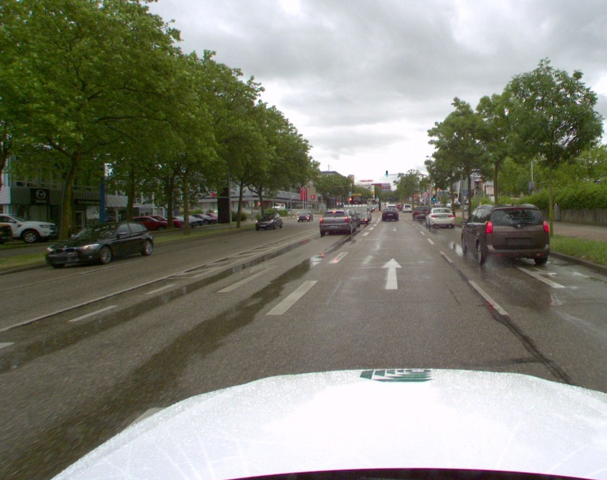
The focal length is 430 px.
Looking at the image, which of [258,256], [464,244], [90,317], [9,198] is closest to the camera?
[90,317]

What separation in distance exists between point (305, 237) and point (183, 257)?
344 inches

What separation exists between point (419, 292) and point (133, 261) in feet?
40.3

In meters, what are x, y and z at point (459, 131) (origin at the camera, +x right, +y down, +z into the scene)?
(9.23, -6.25, 23.88)

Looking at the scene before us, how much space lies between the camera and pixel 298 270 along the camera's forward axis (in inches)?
437

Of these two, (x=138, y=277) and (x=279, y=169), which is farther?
(x=279, y=169)

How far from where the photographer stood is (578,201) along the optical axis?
78.6 ft

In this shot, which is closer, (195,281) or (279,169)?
(195,281)

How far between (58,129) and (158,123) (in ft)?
18.4

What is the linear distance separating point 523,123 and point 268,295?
11893mm

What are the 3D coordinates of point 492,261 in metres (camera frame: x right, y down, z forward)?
(4.64, 0.55, 9.98)

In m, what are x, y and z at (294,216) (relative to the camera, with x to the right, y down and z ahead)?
(-1.07, -4.37, 81.13)

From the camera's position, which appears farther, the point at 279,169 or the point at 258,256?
the point at 279,169

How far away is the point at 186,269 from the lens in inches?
504

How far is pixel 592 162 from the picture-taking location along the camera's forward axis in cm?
6436

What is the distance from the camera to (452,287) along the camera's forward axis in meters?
7.99

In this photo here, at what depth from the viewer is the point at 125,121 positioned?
2314 cm

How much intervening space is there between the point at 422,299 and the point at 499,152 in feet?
55.9

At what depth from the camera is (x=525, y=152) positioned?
14952 millimetres

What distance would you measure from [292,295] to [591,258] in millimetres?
7804

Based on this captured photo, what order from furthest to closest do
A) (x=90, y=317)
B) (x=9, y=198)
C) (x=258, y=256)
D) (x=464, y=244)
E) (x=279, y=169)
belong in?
(x=279, y=169), (x=9, y=198), (x=258, y=256), (x=464, y=244), (x=90, y=317)

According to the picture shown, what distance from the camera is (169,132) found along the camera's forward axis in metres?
24.1

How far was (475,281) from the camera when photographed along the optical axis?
8500 mm
